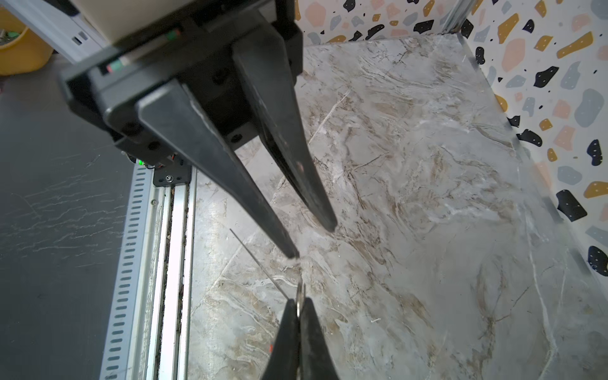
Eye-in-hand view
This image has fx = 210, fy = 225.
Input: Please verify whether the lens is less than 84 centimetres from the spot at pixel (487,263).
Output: Yep.
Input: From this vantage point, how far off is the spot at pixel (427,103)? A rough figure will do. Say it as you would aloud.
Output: Fifty-two centimetres.
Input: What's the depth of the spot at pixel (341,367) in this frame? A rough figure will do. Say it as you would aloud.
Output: Thirty-three centimetres.
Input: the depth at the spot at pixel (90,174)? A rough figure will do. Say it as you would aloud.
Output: Forty-four centimetres.
